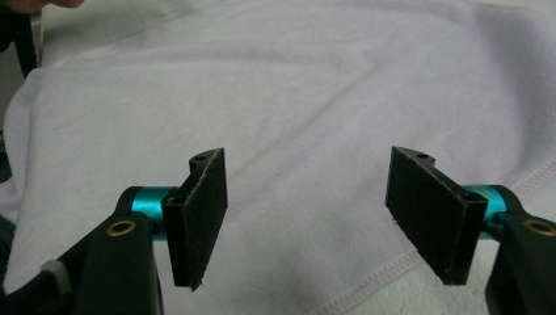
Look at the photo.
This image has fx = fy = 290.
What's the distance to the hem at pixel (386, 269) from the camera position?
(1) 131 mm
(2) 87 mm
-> (1)
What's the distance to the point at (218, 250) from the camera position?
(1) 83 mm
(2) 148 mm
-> (2)
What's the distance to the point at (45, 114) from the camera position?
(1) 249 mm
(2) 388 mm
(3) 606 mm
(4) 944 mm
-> (1)
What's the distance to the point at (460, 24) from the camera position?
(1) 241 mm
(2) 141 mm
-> (1)
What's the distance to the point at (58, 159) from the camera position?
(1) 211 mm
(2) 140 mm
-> (1)
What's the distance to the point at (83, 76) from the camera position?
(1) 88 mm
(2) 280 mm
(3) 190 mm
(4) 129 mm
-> (2)
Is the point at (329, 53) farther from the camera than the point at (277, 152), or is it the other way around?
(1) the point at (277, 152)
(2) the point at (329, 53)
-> (2)
